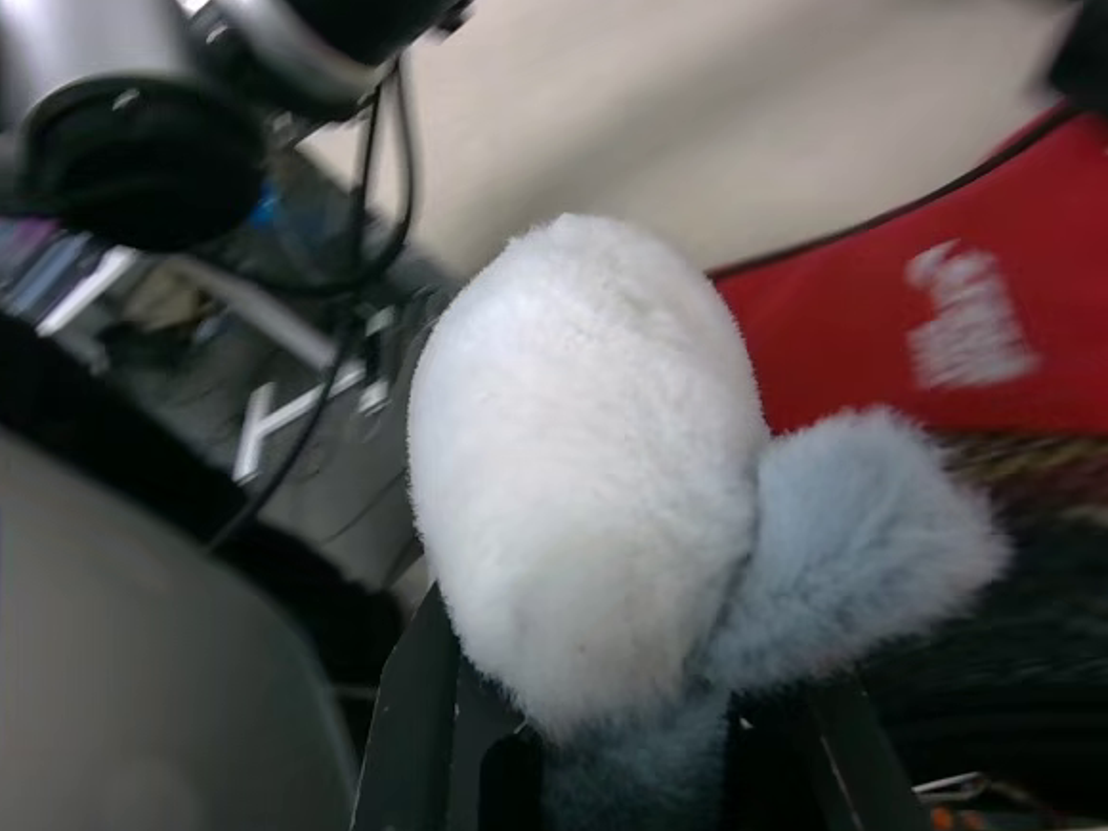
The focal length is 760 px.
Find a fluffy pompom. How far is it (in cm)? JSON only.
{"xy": [587, 463], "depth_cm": 6.1}
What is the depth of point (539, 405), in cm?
6.4
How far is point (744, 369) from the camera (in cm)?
6.8
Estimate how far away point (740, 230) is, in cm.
23.0
